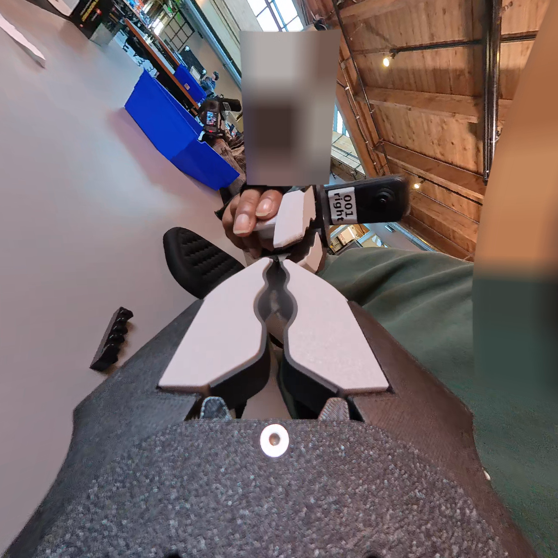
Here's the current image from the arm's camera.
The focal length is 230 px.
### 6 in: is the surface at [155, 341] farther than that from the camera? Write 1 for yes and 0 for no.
0

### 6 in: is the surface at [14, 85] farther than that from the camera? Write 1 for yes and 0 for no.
1

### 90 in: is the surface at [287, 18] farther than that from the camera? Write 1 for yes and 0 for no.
1

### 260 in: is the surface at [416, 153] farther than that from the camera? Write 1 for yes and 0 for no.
0

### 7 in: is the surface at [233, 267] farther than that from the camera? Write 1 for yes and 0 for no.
1

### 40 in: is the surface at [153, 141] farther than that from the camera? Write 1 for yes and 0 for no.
0

